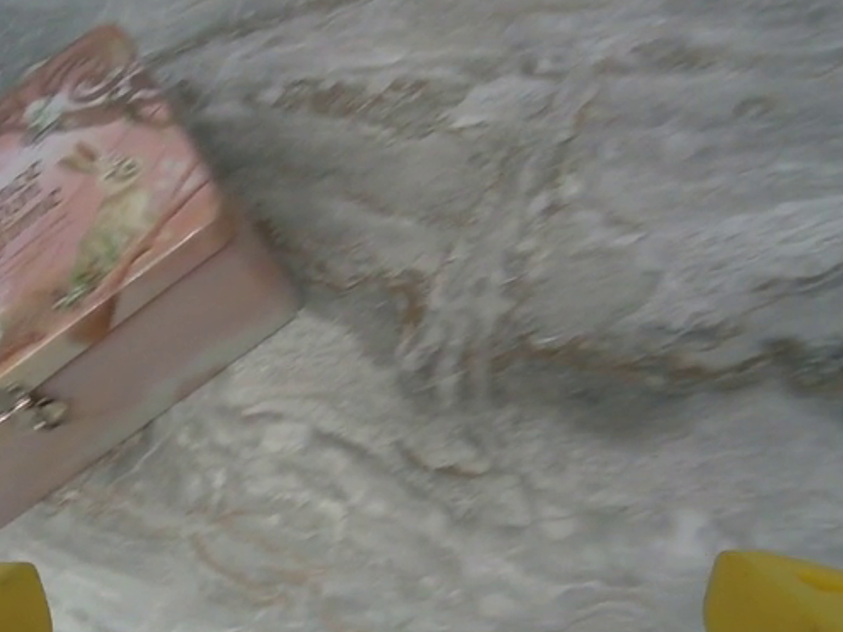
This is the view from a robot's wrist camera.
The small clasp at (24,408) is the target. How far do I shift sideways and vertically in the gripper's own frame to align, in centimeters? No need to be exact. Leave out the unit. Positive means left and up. (+15, -8)
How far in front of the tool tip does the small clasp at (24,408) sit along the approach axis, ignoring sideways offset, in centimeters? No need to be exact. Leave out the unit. 17
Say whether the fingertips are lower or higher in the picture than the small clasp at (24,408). lower
